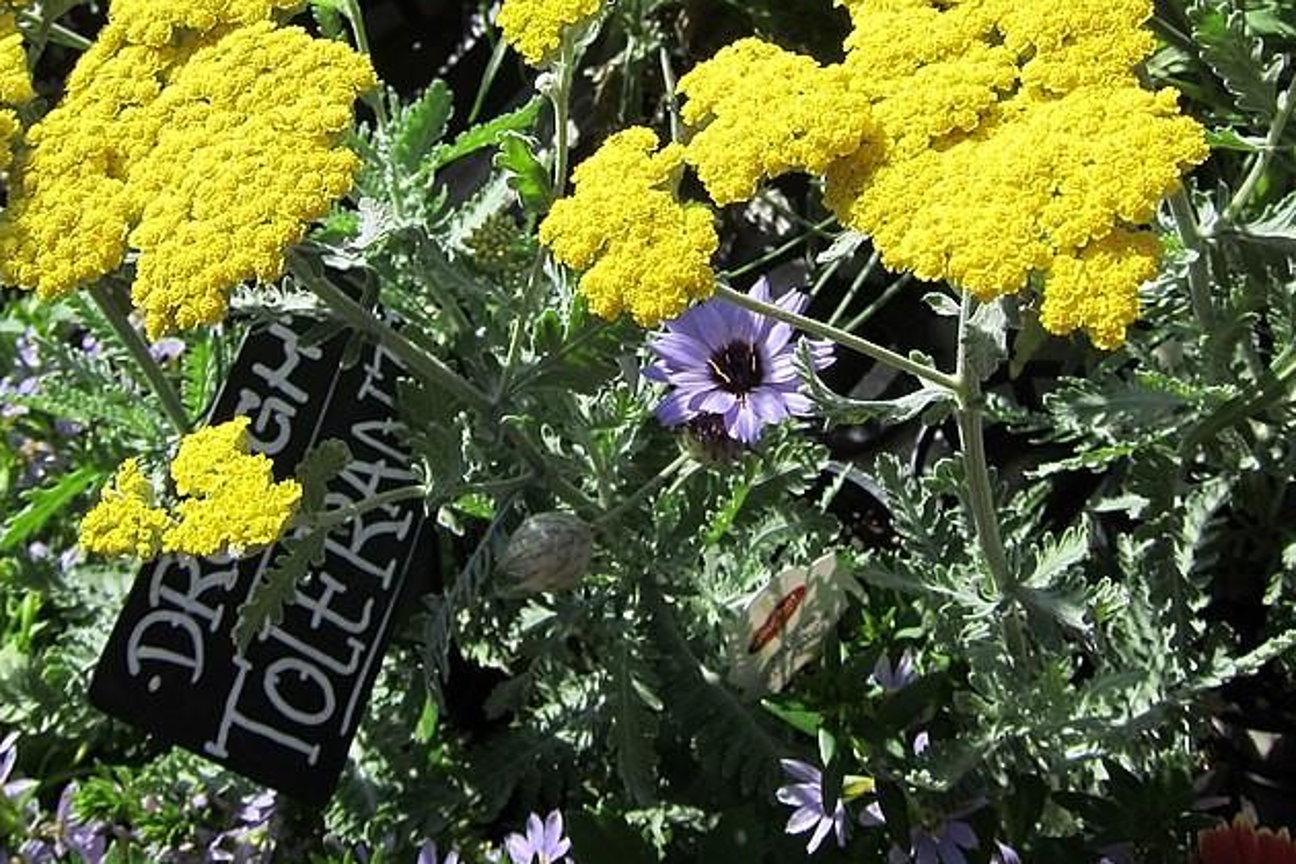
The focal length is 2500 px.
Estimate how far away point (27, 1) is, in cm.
53.5
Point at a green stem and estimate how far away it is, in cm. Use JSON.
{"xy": [978, 457], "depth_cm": 50.0}
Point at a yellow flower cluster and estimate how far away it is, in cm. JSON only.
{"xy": [972, 114], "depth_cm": 46.0}
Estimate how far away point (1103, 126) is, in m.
0.450
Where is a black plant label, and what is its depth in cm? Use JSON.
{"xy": [326, 609], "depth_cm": 55.8}
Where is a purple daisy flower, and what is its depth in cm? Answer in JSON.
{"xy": [733, 369], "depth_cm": 55.5}
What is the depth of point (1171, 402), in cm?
53.8
